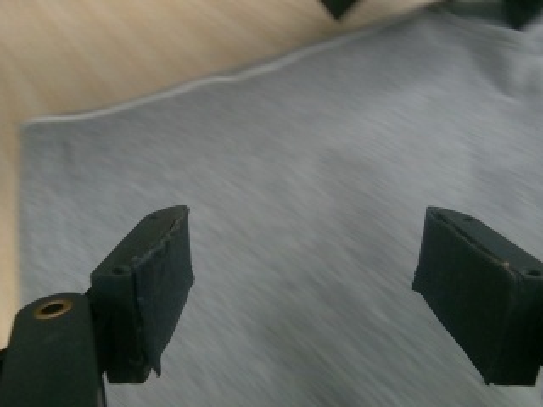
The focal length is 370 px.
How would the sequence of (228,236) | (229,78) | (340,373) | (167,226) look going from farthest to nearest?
(229,78)
(228,236)
(340,373)
(167,226)

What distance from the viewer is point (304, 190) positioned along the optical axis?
0.567 ft

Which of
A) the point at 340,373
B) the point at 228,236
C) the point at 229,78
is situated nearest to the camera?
the point at 340,373

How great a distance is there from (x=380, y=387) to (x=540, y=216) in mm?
108

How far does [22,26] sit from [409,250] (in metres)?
0.281

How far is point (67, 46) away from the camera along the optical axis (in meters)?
0.235

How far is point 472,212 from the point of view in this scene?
16.7cm

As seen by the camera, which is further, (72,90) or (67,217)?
(72,90)

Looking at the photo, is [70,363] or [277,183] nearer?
[70,363]

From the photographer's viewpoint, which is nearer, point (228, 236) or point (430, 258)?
point (430, 258)

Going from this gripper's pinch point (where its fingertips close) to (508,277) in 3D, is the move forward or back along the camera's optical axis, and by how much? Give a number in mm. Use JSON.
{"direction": "back", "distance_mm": 45}

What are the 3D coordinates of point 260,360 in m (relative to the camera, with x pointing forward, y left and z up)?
(0.131, 0.004, -0.056)

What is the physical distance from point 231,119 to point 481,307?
15.5cm

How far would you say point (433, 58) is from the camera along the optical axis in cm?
23.3

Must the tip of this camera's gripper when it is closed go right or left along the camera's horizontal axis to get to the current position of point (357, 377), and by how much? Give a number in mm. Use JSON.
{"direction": "right", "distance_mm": 21}

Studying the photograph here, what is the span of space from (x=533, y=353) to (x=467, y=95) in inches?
7.21

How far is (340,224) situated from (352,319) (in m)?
0.042

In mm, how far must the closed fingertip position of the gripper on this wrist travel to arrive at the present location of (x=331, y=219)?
55

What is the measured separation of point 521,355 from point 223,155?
0.478 feet

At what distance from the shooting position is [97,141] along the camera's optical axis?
188 millimetres

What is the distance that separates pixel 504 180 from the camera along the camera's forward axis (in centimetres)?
17.5

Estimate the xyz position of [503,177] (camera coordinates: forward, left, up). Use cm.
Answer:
(17.7, -11.2, 1.3)

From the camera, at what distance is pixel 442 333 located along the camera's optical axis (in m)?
0.137

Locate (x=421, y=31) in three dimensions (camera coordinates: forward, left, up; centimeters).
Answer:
(25.1, -10.3, 11.8)

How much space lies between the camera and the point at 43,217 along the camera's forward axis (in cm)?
16.2

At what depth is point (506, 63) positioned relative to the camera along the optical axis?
23.3 cm

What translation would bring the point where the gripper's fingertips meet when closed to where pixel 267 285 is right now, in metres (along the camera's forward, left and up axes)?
(0.034, 0.010, -0.026)
